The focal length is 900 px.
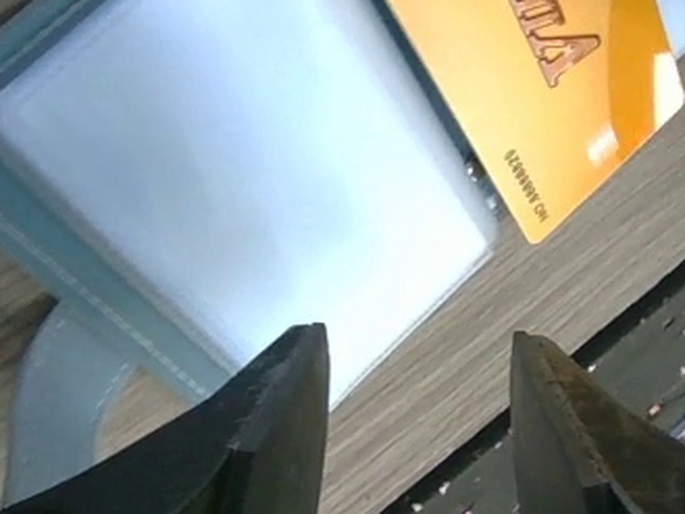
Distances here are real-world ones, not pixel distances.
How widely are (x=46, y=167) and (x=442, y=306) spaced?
0.108m

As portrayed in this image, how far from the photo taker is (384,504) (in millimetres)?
236

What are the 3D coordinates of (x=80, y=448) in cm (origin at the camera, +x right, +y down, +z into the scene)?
(-4.6, 3.4, 16.6)

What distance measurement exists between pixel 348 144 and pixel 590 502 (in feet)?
0.348

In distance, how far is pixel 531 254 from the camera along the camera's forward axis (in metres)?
0.230

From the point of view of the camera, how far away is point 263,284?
0.173 metres

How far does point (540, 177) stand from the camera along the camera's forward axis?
0.201m

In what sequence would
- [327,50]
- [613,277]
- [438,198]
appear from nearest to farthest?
[327,50] → [438,198] → [613,277]

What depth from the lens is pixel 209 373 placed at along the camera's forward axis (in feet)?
0.583

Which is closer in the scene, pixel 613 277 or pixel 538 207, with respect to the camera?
pixel 538 207

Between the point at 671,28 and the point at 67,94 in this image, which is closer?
the point at 67,94

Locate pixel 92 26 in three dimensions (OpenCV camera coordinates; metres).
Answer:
(-0.037, -0.035, 0.137)

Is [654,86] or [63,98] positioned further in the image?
[654,86]

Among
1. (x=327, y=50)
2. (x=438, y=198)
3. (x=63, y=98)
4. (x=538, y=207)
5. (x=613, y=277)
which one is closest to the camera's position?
(x=63, y=98)

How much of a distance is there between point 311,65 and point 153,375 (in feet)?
0.216

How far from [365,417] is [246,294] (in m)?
0.061

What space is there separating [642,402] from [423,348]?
11.2cm

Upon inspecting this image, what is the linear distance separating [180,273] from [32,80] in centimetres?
4.3

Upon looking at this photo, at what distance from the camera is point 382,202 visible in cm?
18.0

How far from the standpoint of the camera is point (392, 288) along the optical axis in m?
0.190

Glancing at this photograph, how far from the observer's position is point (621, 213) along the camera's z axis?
0.245 metres

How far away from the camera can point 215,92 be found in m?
0.152

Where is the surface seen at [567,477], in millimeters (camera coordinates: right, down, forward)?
(22, 21, 85)
